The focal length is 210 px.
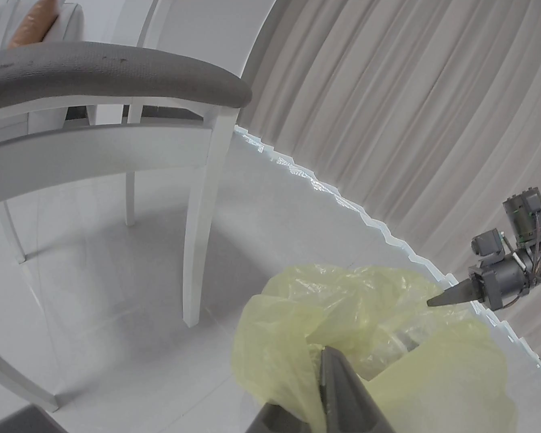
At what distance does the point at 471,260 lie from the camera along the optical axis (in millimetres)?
856

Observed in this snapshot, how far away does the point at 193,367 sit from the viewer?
1.103ft

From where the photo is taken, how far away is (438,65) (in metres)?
0.841

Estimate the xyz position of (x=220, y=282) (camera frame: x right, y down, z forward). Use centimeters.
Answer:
(-13.5, 16.8, 53.3)

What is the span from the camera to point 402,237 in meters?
1.133

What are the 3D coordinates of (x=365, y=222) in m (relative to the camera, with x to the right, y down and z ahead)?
(0.585, 0.030, 1.211)

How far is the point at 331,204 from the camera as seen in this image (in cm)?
124.4

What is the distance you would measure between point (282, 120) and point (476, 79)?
53.65 inches

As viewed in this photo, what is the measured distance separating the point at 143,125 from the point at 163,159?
0.038m

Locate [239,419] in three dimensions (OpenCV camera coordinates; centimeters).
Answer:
(-7.5, 35.0, 27.2)

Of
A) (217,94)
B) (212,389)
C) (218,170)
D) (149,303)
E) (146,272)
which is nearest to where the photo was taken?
(217,94)

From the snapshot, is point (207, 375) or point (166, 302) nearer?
point (207, 375)

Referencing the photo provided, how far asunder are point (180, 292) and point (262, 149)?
1.466 metres

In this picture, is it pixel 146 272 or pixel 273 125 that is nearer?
pixel 146 272

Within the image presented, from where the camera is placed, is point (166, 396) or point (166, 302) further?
point (166, 302)

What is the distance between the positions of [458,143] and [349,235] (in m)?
0.801

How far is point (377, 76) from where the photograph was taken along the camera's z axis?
3.481ft

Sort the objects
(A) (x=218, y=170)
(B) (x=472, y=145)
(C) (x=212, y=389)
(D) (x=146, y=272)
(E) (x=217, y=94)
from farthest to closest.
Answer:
1. (B) (x=472, y=145)
2. (D) (x=146, y=272)
3. (C) (x=212, y=389)
4. (A) (x=218, y=170)
5. (E) (x=217, y=94)

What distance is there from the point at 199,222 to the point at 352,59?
4.924 ft

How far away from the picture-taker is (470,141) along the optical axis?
2.600 feet

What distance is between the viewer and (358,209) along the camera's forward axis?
1.327 metres

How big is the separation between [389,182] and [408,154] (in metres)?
0.204

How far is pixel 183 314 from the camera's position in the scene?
0.396 metres
